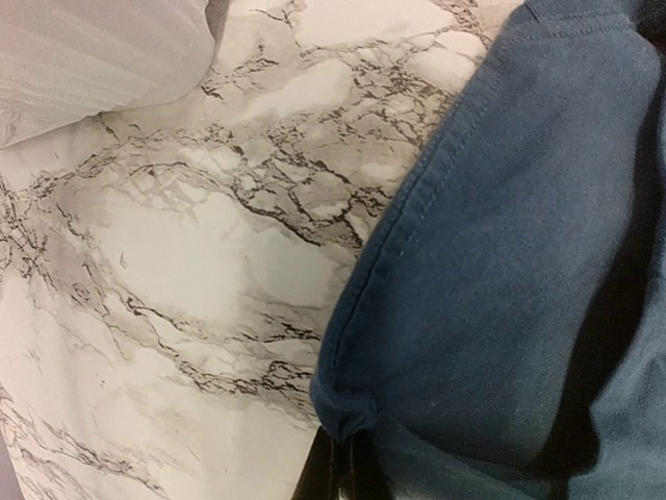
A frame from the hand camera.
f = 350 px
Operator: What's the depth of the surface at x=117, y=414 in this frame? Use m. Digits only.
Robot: 0.140
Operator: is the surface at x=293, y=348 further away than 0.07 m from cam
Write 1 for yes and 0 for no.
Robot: 1
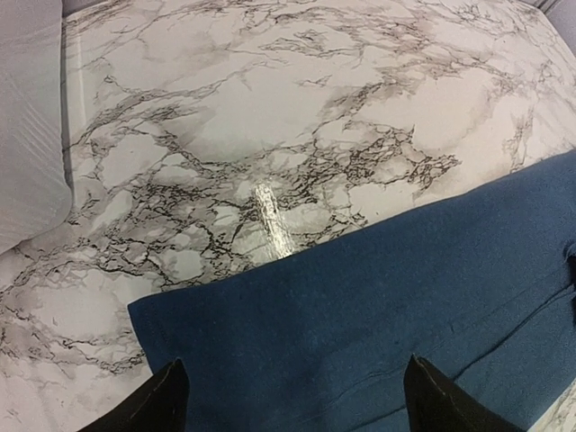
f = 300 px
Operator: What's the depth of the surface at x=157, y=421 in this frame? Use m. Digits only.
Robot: 0.071
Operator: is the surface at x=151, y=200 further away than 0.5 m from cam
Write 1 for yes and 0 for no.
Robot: 0
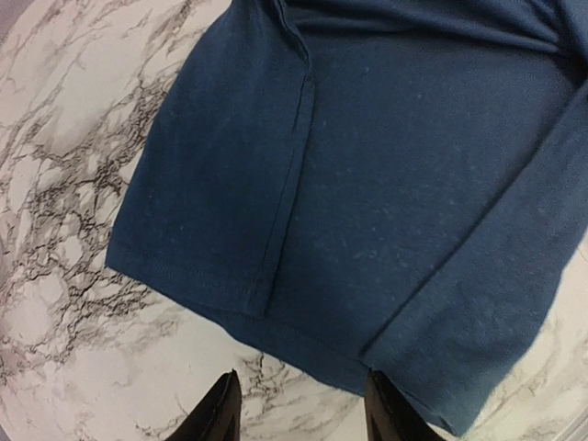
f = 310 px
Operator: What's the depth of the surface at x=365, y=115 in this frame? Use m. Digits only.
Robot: 0.174
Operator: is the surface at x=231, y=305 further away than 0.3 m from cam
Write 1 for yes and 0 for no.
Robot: 0
